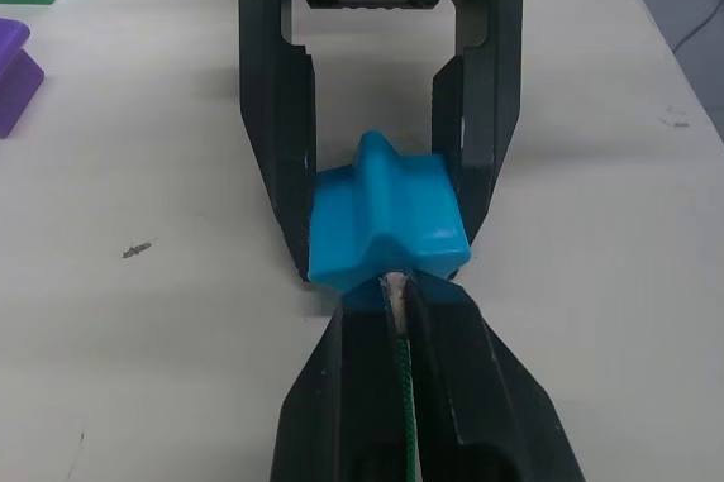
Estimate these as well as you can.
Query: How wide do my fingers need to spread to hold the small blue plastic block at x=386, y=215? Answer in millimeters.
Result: 31 millimeters.
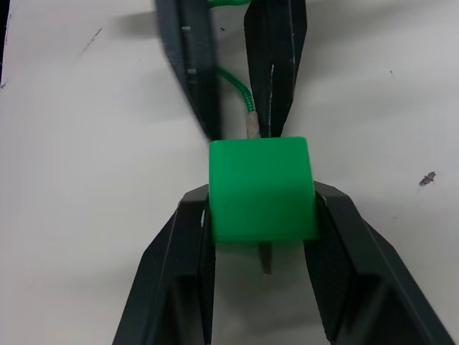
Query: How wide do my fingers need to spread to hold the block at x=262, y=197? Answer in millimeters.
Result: 28 millimeters.
